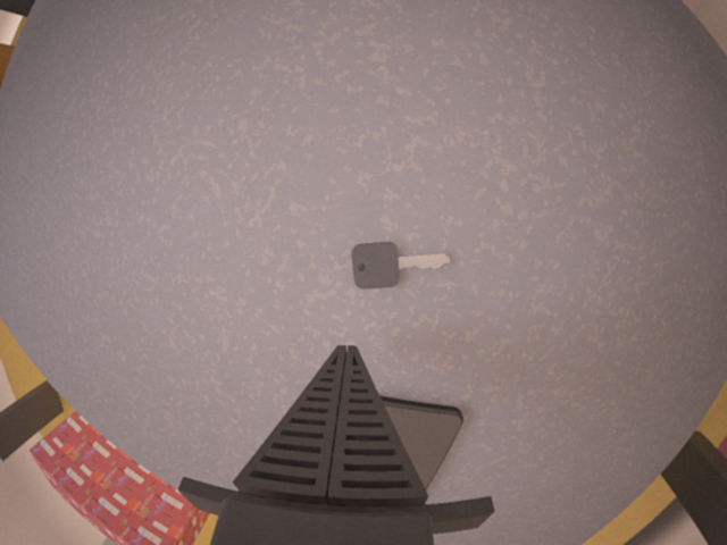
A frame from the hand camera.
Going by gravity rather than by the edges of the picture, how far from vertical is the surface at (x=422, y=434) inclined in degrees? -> 90
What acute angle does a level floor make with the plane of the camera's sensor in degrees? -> 15
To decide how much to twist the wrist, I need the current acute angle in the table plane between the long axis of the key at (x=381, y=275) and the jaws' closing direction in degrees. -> 6
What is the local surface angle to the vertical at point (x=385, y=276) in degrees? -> 90
